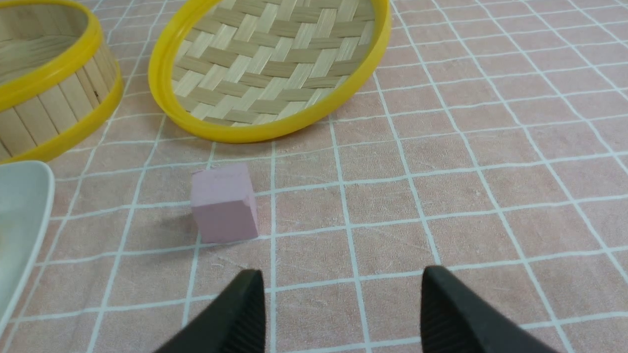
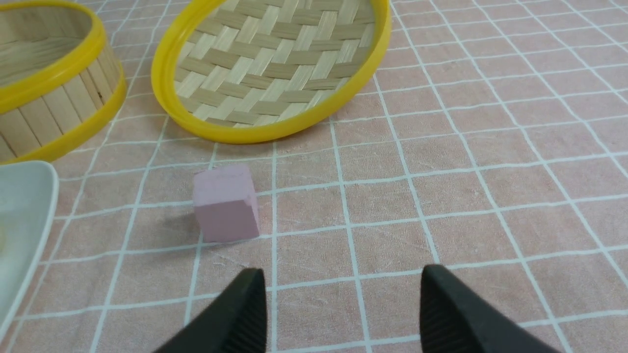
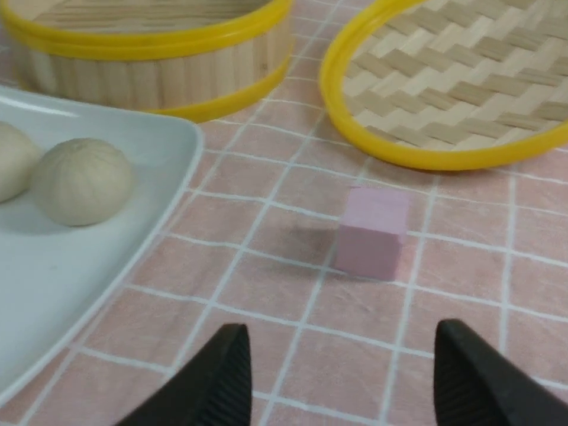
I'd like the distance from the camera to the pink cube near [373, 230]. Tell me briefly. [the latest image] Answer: Maybe 0.266 m.
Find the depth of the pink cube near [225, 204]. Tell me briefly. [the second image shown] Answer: It's 0.268 m away.
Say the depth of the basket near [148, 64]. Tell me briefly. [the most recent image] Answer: The depth is 0.369 m.
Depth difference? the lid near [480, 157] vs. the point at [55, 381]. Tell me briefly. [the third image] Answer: My estimate is 0.087 m.
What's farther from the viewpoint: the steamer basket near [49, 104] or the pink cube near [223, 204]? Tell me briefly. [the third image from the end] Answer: The steamer basket, by depth.
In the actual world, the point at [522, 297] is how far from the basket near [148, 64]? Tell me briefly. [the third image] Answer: Looks like 0.275 m.
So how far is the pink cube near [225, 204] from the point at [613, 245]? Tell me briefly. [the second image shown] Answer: 0.231 m or so.
